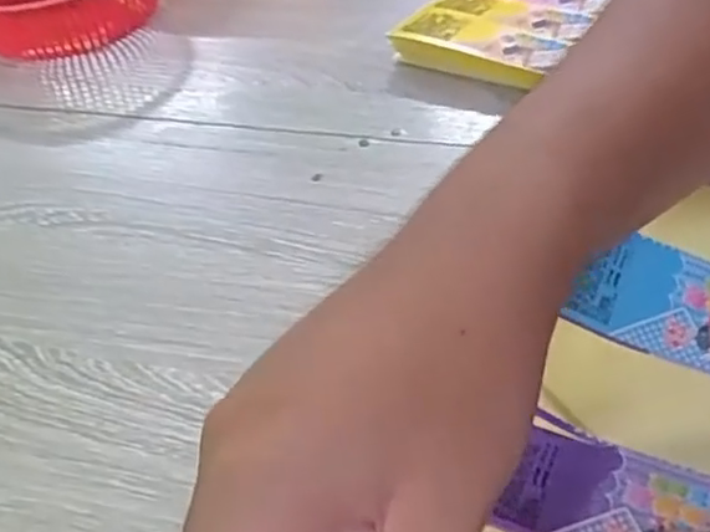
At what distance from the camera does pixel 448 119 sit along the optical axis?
0.409 metres

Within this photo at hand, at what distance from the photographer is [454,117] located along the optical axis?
0.411 meters

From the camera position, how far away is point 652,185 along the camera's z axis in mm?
236

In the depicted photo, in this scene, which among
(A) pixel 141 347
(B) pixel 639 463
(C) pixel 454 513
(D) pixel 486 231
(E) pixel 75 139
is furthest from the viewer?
(E) pixel 75 139

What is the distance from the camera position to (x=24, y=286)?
0.364 metres

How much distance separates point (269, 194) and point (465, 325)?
210mm

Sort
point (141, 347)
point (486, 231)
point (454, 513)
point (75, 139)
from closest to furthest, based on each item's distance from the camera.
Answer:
point (454, 513) < point (486, 231) < point (141, 347) < point (75, 139)

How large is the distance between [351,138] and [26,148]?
0.591ft

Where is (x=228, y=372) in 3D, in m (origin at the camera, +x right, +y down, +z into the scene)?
(-0.047, 0.040, 0.308)

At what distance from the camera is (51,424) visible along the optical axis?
0.998ft

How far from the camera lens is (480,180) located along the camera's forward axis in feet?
0.696

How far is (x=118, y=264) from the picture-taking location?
36.5 cm

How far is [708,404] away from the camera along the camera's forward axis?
10.25 inches

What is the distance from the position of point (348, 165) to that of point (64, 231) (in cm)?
13.8

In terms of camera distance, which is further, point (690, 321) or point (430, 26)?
point (430, 26)

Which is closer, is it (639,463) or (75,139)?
(639,463)

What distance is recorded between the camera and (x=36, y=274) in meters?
0.370

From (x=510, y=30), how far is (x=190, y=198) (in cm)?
20.1

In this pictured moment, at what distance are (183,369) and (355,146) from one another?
0.151 metres

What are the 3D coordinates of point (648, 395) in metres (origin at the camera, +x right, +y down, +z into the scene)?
(0.101, 0.045, 0.267)

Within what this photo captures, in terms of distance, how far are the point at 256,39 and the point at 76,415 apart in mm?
291

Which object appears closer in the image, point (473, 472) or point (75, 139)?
point (473, 472)

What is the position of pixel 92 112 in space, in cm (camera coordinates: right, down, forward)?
(-14.9, -8.8, 46.6)
